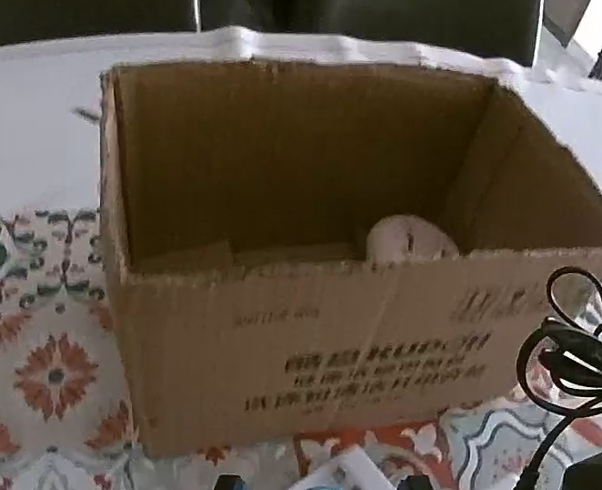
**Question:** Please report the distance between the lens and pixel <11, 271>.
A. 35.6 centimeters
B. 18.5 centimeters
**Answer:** A

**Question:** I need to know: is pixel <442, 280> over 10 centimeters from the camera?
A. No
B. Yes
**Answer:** B

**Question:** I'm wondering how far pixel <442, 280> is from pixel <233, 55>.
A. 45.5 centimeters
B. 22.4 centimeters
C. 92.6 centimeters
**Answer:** A

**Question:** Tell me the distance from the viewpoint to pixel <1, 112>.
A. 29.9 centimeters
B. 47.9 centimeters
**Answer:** B

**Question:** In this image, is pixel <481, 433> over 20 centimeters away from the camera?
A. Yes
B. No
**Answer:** A

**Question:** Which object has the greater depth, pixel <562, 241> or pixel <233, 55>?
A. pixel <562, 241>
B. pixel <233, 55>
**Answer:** B

